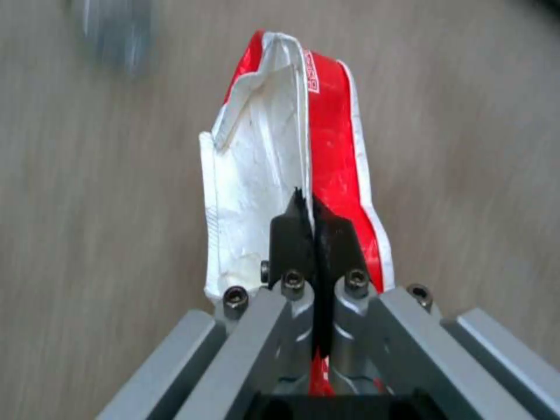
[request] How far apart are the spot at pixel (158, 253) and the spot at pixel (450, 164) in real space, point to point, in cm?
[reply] 32.3 centimetres
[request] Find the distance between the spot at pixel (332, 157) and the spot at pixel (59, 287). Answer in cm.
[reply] 17.5 centimetres
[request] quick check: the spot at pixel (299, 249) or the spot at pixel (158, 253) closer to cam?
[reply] the spot at pixel (299, 249)
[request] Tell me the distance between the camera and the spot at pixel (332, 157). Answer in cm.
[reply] 15.5 centimetres
